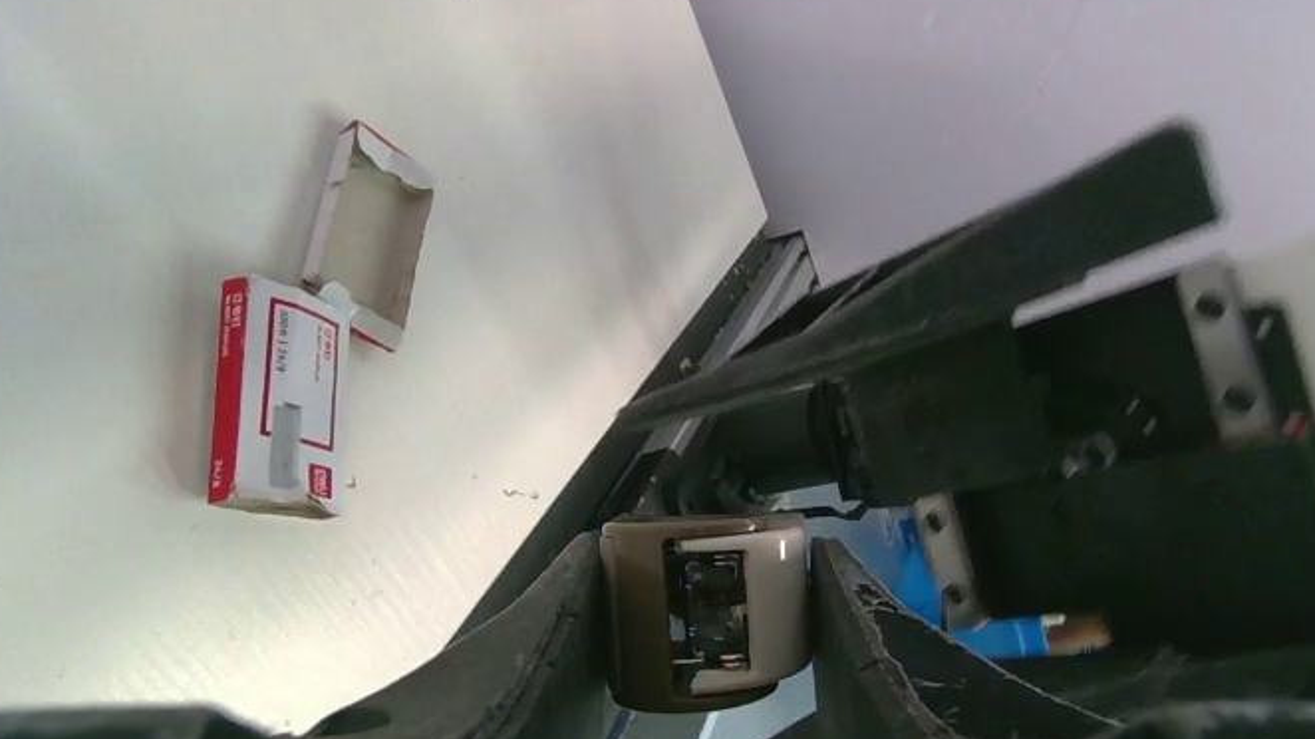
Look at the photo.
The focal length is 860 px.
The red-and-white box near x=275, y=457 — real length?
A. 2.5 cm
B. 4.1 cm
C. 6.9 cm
C.

